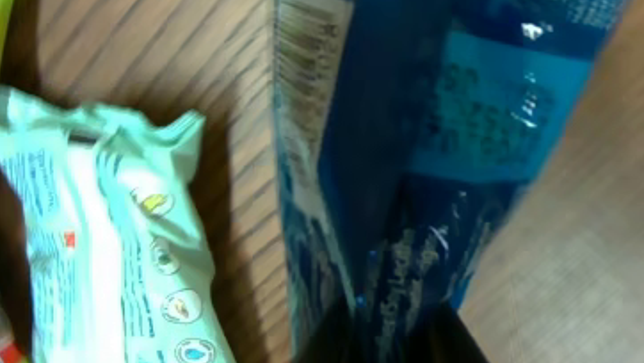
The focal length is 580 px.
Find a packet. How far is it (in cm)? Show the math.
Position in the image: (132, 356)
Endpoints: (31, 270), (203, 242)
Span in pixels = √((203 − 31)² + (270 − 242)²) = 174 px
True span ≈ 5.7 cm
Distance from the camera = focal length × true span ÷ span in pixels = 580 × 5.7 ÷ 174 = 19.0 cm
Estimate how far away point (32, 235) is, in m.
0.18
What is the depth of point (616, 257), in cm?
21.3
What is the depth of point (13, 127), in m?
0.18
